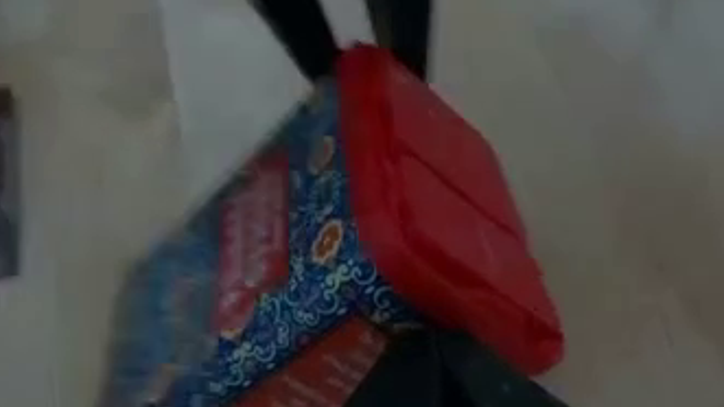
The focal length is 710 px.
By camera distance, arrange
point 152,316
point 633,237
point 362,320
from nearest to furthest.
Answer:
point 362,320, point 152,316, point 633,237

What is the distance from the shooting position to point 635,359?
18.7 cm

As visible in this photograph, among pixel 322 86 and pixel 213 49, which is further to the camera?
pixel 213 49

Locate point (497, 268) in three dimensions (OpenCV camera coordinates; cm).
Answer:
(2.2, 1.1, 11.5)

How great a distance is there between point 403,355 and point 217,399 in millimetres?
40

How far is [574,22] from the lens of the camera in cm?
26.3

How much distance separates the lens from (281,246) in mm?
122

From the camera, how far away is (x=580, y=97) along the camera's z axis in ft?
0.793

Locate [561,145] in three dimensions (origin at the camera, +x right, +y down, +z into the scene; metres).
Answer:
(0.064, -0.018, 0.230)

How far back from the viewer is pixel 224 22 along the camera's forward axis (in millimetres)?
274

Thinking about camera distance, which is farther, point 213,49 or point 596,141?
point 213,49

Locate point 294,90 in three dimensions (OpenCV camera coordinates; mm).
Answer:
(-24, -39, 251)

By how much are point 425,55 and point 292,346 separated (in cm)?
8.0

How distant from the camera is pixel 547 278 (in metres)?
0.202

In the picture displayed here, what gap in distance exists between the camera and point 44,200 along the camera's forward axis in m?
0.229

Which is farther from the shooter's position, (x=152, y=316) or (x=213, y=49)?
(x=213, y=49)

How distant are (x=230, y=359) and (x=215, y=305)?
15mm

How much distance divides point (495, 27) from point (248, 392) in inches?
7.49

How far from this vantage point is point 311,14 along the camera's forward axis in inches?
5.53

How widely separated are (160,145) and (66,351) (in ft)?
0.247

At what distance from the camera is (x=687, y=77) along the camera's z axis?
0.244 metres

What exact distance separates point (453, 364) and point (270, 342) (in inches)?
1.33

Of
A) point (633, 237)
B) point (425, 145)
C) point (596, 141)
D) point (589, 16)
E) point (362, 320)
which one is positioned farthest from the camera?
point (589, 16)
